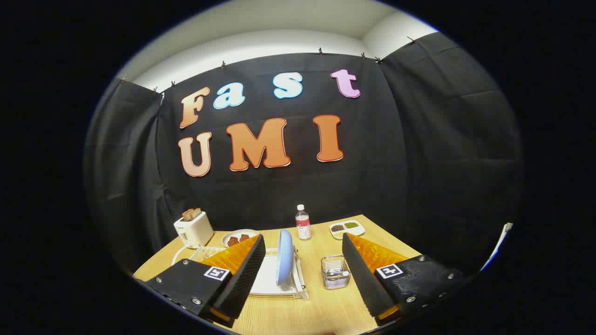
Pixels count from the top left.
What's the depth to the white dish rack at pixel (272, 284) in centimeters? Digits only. 32.0
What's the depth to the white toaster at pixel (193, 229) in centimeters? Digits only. 48.2
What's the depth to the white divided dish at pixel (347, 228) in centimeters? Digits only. 61.3
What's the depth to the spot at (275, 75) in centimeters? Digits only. 74.2
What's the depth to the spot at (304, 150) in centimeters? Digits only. 78.8
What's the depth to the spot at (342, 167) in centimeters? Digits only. 80.8
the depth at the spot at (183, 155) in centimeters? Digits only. 74.0
